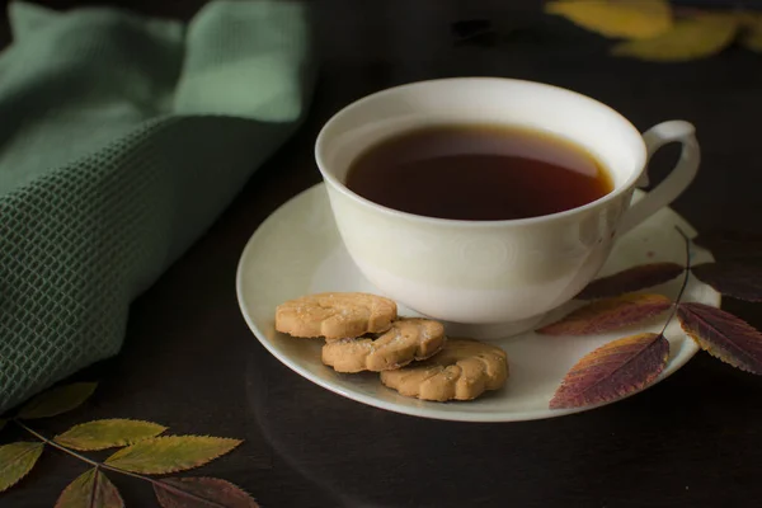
Input: what length is the white saucer
Output: around 147 millimetres
Input: Figure out the length of the white teacup.
Output: around 108 millimetres
Input: Need depth of the white teacup from the camera.
Output: around 396 millimetres
Input: The teacup rim at 461,221 length?
Output: around 97 millimetres
